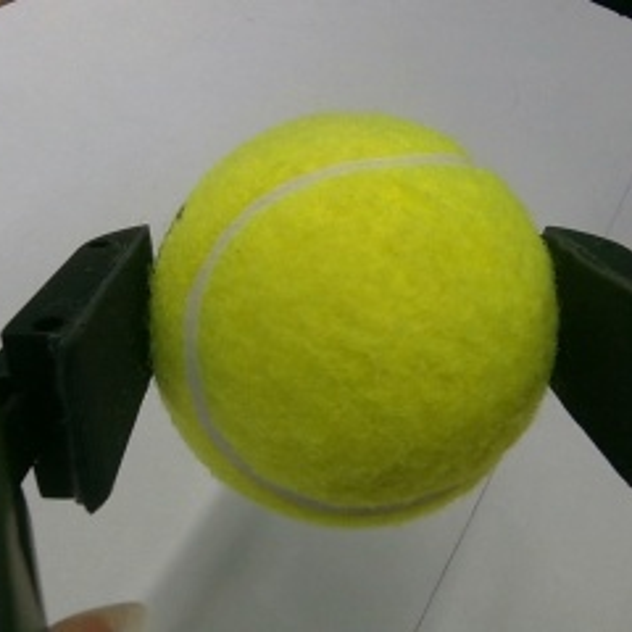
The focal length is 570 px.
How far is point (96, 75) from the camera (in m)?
0.26
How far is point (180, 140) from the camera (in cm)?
24.7
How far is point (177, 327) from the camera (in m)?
0.09
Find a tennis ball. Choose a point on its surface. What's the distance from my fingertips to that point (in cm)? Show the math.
Where the fingertips would meet: at (333, 291), depth ≈ 10.8 cm
Tennis ball: at (356, 296), depth ≈ 7.9 cm
Ahead = object depth - fingertip depth = 7.9 - 10.8 = -2.9 cm
Right of the fingertips ≈ 0.2 cm
Down from the fingertips ≈ 0.2 cm
Distance = √(ahead² + right² + down²) = √((-2.9)² + 0.2² + 0.2²) = 2.9 cm
